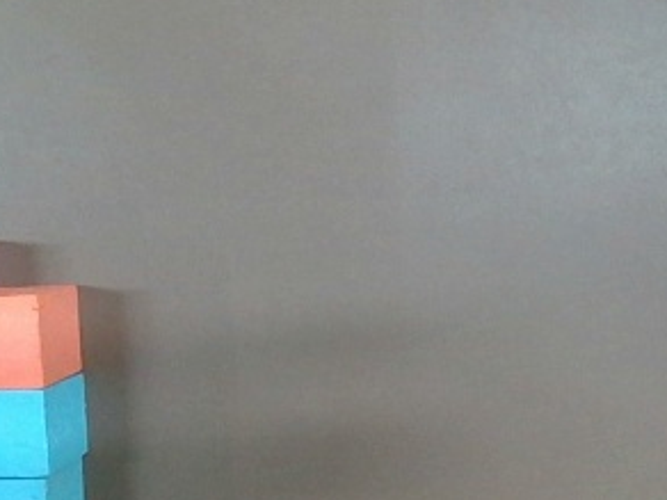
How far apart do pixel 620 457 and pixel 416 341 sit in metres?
0.168

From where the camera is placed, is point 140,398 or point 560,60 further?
point 140,398

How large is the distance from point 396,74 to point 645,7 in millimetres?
177

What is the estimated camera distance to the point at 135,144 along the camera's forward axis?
2.133 ft

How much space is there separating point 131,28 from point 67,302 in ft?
0.646

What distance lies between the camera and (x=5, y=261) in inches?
26.50

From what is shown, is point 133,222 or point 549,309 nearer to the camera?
point 549,309

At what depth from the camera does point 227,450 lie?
65.4 cm

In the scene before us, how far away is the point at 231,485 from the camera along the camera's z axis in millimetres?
655

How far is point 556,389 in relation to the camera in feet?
2.004

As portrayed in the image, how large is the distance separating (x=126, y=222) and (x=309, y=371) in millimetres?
167

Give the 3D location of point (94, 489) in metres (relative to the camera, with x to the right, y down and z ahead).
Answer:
(-0.172, 0.176, 0.673)

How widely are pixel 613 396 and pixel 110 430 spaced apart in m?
0.364

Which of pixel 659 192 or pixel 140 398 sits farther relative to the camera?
pixel 140 398

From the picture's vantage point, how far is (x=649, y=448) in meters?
0.602

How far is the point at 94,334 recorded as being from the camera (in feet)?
2.183

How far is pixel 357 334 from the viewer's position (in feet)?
2.075

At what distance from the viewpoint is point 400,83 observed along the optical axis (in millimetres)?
616

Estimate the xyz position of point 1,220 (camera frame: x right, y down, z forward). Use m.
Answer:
(-0.233, -0.020, 0.671)

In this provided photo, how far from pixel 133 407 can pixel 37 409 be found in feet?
0.231

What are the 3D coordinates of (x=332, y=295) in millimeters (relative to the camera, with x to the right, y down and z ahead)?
(1, 33, 634)
